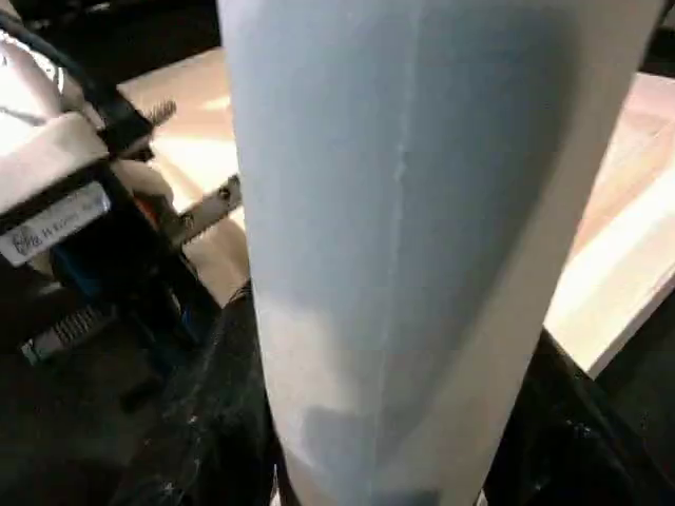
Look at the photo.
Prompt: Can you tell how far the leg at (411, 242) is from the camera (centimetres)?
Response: Approx. 4.8 centimetres

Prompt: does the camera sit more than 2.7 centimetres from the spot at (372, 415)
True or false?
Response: True

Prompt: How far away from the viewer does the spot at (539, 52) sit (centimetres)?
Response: Approx. 4.0 centimetres

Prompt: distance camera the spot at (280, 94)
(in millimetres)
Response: Approx. 45 millimetres

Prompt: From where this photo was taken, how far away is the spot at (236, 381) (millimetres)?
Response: Approx. 69 millimetres

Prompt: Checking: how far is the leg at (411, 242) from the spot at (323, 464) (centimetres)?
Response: Approx. 4.4 centimetres

